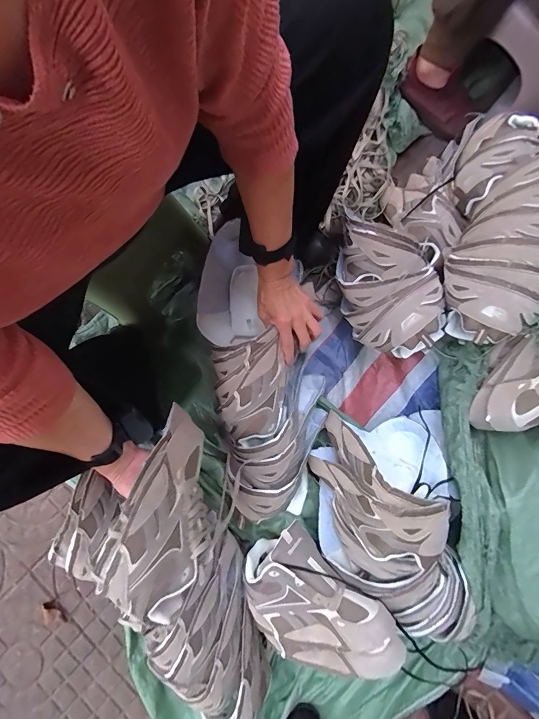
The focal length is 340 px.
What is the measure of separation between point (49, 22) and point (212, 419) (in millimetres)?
617

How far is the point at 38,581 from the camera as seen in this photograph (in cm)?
70.2

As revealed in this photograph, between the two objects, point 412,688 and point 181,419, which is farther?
point 412,688

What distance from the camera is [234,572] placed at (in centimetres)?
62.4

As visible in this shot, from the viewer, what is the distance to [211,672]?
54.4cm

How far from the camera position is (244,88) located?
268 millimetres

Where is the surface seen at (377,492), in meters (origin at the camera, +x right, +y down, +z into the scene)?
(0.160, 0.197, 0.505)

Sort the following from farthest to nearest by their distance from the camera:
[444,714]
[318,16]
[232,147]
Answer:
[444,714] > [318,16] > [232,147]

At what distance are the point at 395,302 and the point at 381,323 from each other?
4.6 cm

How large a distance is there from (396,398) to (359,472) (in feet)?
0.812

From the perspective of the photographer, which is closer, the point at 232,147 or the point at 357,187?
the point at 232,147

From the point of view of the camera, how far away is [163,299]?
0.755m

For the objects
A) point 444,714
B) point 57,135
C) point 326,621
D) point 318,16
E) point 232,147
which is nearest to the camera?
point 57,135

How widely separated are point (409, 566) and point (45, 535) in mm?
711

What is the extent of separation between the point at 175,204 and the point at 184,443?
17.65 inches

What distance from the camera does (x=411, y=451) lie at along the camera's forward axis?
0.644m

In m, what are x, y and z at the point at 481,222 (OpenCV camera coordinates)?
(0.355, -0.230, 0.573)

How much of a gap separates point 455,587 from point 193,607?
0.437m

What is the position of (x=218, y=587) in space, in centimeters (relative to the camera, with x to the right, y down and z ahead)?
(-8.8, 39.4, 59.0)

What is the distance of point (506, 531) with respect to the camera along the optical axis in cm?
56.6

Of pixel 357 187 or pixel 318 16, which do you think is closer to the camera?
pixel 318 16

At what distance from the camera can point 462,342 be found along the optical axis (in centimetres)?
64.0

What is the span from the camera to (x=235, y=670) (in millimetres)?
558
